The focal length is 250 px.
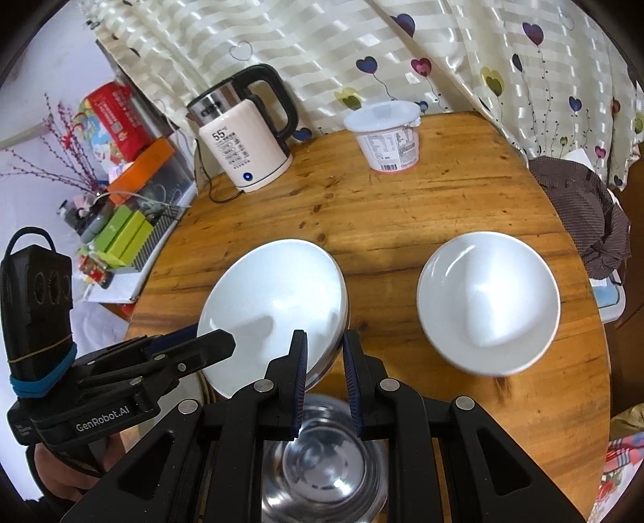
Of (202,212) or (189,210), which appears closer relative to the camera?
(202,212)

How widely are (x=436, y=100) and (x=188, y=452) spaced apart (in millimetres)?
683

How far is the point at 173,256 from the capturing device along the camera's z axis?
0.486 m

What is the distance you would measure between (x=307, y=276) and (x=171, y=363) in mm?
104

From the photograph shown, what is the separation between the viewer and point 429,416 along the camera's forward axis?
64 mm

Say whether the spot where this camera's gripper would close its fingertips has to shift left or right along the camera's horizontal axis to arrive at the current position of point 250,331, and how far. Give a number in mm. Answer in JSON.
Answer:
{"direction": "left", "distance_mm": 54}

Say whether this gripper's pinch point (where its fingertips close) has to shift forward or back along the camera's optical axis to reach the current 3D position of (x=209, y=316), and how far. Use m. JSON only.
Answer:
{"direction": "forward", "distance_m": 0.042}

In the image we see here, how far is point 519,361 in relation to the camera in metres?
0.112

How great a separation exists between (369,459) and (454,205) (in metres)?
0.291

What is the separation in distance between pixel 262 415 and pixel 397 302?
0.629 ft

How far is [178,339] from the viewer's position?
15.8 cm

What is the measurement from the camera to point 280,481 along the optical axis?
0.161 meters

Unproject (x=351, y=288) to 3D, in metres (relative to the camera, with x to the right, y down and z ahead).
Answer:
(0.032, 0.017, 0.265)

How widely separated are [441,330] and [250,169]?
453 millimetres

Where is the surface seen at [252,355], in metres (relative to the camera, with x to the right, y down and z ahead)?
(-0.049, 0.059, 0.166)

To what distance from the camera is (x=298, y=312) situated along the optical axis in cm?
17.4

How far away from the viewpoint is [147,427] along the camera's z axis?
9.07 inches

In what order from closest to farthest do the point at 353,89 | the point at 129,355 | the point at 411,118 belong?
1. the point at 129,355
2. the point at 411,118
3. the point at 353,89

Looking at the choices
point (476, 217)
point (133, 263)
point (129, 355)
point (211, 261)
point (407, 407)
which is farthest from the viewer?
point (133, 263)

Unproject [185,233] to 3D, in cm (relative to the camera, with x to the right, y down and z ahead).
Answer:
(-32.7, -9.5, 52.6)

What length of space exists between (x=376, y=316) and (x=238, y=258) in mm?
242

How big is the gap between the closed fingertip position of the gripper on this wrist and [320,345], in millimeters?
17

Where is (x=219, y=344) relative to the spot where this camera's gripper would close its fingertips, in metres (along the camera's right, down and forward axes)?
(-0.065, 0.008, 0.011)

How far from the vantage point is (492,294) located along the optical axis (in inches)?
6.74

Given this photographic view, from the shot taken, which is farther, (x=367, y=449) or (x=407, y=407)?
(x=367, y=449)

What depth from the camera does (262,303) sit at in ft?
0.597
